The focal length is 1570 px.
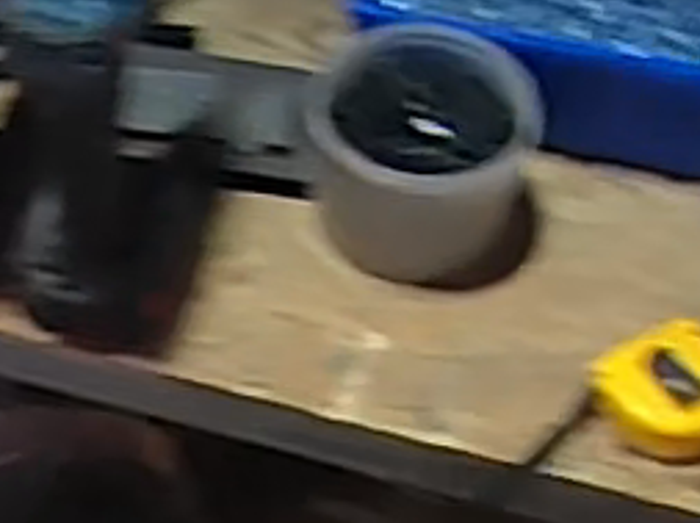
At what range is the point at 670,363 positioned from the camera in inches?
32.01

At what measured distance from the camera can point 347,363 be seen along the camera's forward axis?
829 millimetres

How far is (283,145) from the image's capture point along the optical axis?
0.895m

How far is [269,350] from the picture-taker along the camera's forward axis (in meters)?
0.829

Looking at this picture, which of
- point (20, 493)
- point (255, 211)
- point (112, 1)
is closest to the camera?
point (112, 1)

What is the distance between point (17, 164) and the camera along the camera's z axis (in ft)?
2.811

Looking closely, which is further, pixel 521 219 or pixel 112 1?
pixel 521 219

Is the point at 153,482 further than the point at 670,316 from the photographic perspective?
Yes

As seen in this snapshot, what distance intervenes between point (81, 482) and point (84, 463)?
0.017 metres

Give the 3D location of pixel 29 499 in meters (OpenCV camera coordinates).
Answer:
(-0.265, 0.197, 1.285)

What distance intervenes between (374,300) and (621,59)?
0.189 m

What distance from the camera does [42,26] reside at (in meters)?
0.658

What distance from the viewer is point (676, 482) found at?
2.629 feet

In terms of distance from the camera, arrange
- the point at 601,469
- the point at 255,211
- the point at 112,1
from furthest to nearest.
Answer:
the point at 255,211
the point at 601,469
the point at 112,1

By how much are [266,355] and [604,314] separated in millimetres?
185

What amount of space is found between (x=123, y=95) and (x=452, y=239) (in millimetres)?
201

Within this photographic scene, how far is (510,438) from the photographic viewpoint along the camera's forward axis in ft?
2.651

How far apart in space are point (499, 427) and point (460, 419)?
0.065ft

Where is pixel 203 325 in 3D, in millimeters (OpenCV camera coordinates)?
(-78, 34, 838)

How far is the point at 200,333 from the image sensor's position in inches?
32.78

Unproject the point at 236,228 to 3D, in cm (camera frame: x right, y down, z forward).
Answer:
(-6.3, -1.9, 88.0)

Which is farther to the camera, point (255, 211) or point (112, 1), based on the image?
point (255, 211)

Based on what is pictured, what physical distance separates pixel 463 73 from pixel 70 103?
21.7 cm
